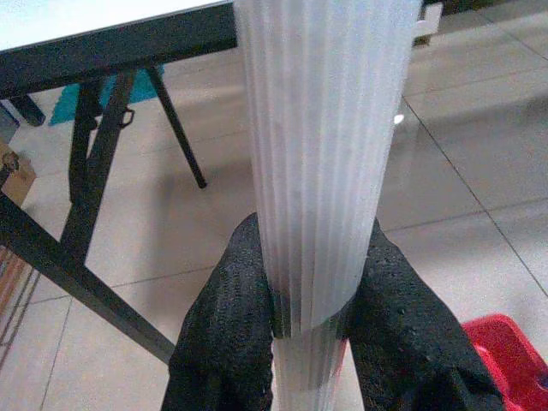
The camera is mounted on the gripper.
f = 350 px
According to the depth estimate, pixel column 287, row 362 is 9 cm from the camera.
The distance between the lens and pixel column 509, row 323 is 58 cm.
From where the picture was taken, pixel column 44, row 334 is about 88 cm away.
